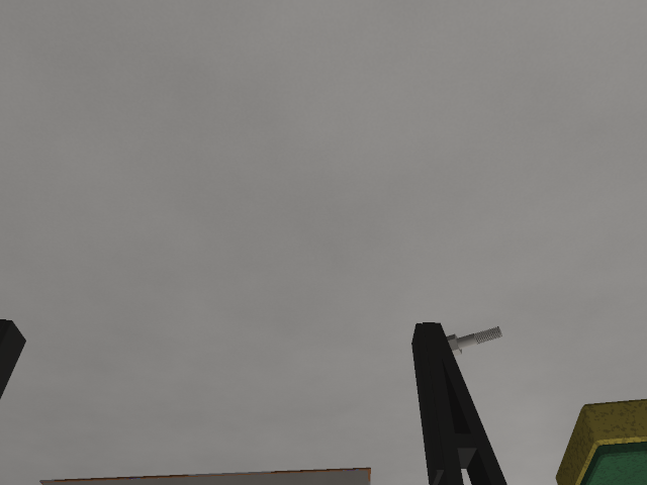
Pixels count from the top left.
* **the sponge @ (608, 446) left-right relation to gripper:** right
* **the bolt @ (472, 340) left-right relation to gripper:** right
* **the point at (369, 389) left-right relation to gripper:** right
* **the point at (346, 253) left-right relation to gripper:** right
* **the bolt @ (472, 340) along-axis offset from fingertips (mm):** 58
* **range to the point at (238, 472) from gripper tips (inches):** 10
